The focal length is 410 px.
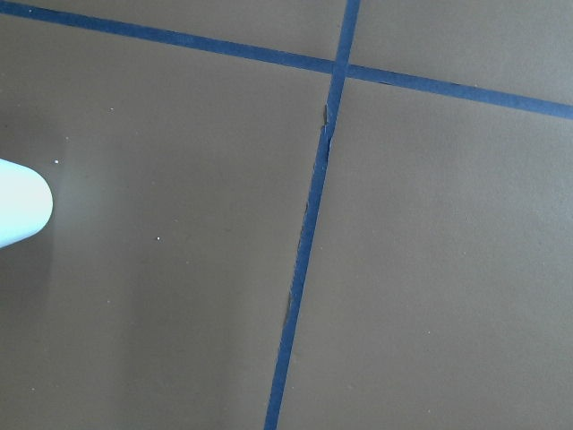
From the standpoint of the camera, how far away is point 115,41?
322 millimetres

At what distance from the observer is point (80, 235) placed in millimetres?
330

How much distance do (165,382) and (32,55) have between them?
28.0cm

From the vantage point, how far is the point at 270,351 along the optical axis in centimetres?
33.2

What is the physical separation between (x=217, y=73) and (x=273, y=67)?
1.73 inches

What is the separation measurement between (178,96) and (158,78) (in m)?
0.021

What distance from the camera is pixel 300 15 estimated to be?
31.8 cm

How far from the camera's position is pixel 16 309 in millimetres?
334

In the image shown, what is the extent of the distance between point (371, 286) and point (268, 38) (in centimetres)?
20.9

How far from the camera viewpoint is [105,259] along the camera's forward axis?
0.331 m

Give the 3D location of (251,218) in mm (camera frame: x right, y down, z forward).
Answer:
(-29, 4, 327)

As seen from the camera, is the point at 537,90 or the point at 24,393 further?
the point at 24,393

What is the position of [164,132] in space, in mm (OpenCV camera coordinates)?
(-97, -64, 325)

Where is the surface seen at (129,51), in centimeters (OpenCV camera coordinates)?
(-12.3, -12.6, 32.2)

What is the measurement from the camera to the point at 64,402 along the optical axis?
338 millimetres

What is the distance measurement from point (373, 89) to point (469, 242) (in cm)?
14.1

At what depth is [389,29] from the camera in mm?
317

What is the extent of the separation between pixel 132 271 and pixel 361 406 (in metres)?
0.213

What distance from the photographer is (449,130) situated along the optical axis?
1.051 ft
